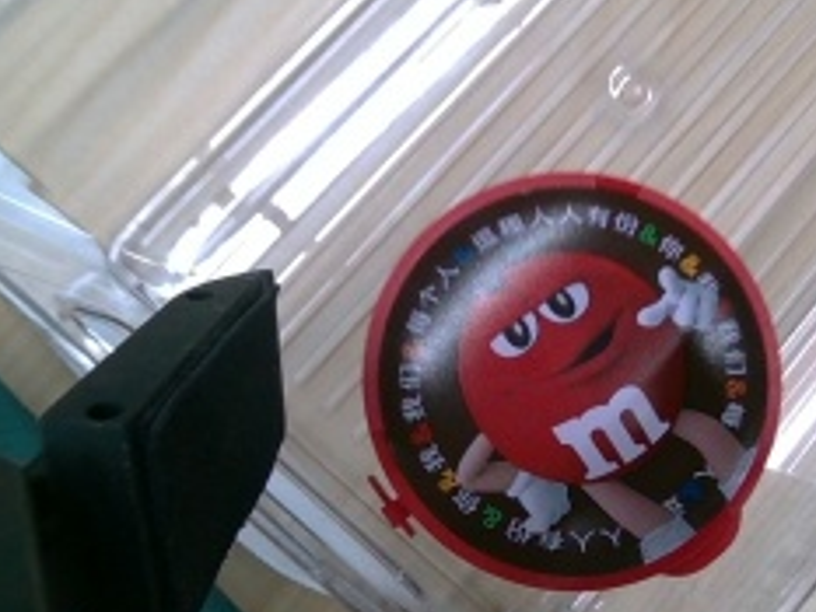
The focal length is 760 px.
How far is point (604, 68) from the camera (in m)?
0.210
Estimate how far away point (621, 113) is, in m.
0.209
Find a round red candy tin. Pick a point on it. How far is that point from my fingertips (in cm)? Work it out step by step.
Where the fingertips would meet: at (572, 332), depth: about 11.2 cm
Round red candy tin: at (572, 344), depth: about 11.5 cm
Ahead = object depth - fingertip depth = 11.5 - 11.2 = 0.3 cm
Right of the fingertips: about 0.0 cm
Down from the fingertips: about 0.2 cm
Distance = sqrt(ahead^2 + right^2 + down^2) = sqrt(0.3^2 + 0.0^2 + 0.2^2) = 0.4 cm
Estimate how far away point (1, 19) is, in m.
0.207
